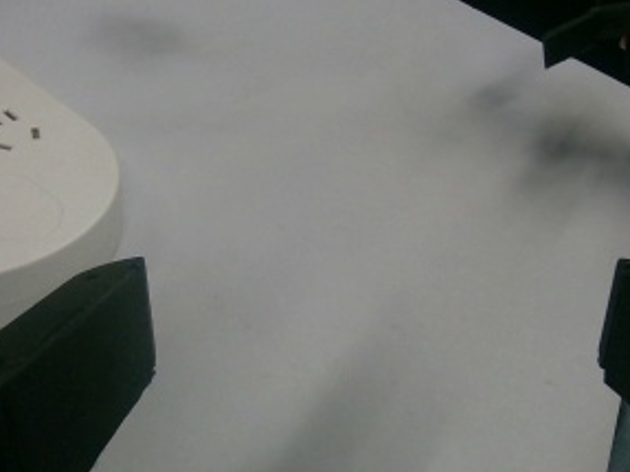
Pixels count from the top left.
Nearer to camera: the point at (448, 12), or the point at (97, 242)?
Comparing how far the point at (448, 12) and the point at (97, 242) are from the camera, the nearer is the point at (97, 242).
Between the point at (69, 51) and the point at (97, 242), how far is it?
Between the point at (97, 242) and the point at (69, 51), the distance is 0.169 m.
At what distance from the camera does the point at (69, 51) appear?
From the lens, the point at (69, 51) is about 0.286 m away.
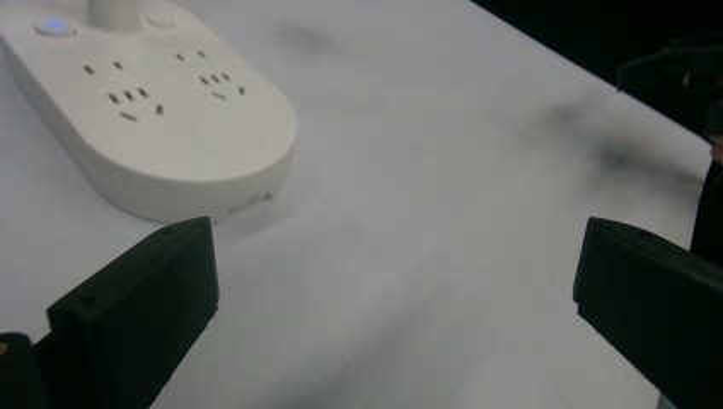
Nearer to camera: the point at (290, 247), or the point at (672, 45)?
Comparing how far the point at (290, 247) and the point at (672, 45) are from the camera, the nearer is the point at (290, 247).
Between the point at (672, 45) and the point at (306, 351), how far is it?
Between the point at (306, 351) and the point at (672, 45), the distance is 0.391 m.
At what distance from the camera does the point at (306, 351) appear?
From the lens, the point at (306, 351) is about 0.150 m away.
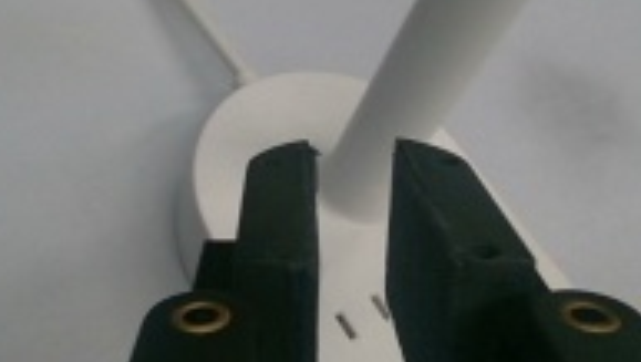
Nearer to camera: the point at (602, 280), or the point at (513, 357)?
Comparing how far the point at (602, 280) and the point at (513, 357) are from the camera, the nearer is the point at (513, 357).
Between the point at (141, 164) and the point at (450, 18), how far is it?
Between the point at (450, 18) and the point at (141, 164), the distance is 0.124 m.
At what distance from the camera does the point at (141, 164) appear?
From the lens, the point at (141, 164) is about 0.241 m away.
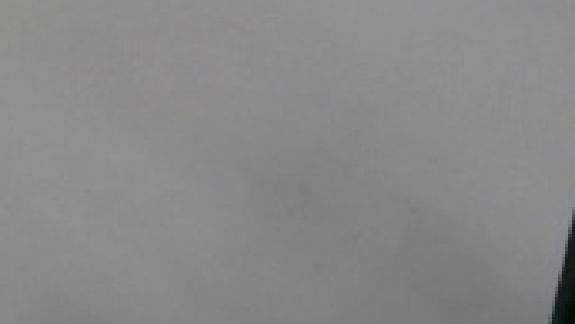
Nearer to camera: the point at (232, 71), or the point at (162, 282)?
Comparing how far the point at (232, 71) and the point at (162, 282) are from the camera, the nearer is the point at (162, 282).
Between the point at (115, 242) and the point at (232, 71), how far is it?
Between the point at (232, 71) and the point at (115, 242), the distance is 0.063 m.
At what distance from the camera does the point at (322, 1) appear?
From the lens, the point at (322, 1) is about 0.226 m away.
